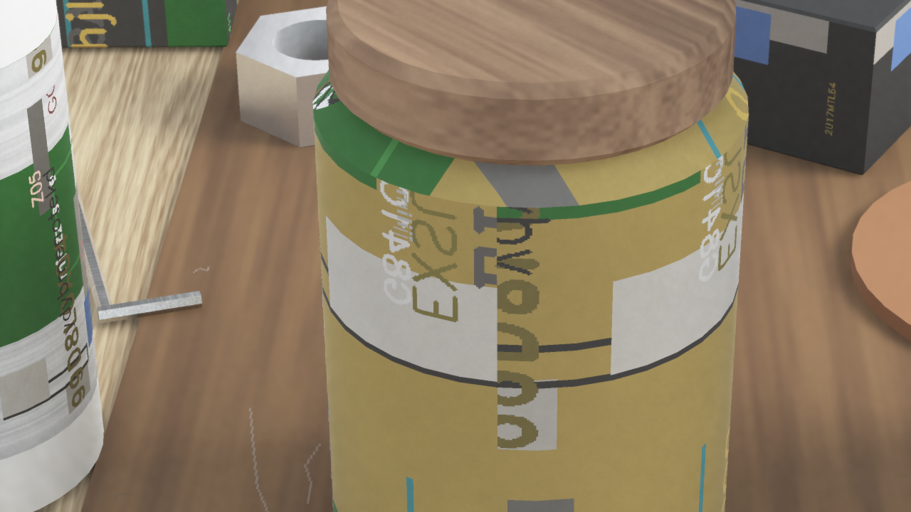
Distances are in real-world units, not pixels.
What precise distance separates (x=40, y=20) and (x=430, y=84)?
0.300 feet

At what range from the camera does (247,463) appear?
1.562ft

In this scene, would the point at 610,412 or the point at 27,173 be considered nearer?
the point at 610,412

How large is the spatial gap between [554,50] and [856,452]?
0.466 ft

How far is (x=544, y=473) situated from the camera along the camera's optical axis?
15.73 inches

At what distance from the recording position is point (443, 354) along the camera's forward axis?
1.282ft

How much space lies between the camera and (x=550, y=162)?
37.2 cm

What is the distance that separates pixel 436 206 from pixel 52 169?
9.5 centimetres

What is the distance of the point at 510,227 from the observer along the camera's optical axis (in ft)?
1.228

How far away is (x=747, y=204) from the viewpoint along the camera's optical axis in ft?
1.855

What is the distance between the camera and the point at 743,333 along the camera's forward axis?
516mm

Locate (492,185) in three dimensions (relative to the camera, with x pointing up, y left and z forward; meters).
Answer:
(0.011, -0.006, 0.373)

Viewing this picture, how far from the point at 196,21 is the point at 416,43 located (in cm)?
27.1

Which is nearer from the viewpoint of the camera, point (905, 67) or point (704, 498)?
point (704, 498)

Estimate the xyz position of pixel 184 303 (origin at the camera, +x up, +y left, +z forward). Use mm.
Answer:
(-11, 62, 525)

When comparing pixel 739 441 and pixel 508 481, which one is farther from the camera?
pixel 739 441

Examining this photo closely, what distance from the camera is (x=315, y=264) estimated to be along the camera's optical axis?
1.783 ft
